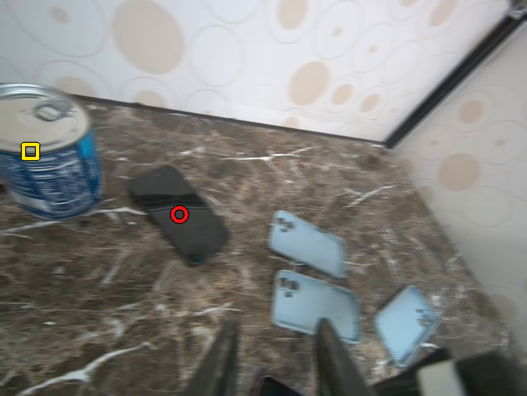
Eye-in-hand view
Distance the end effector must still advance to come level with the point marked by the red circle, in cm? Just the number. 22.6
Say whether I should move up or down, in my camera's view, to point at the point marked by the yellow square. up
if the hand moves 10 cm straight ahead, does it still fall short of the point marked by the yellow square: yep
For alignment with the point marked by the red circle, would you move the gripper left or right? left
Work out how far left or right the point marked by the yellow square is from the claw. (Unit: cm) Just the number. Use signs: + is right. -20.7
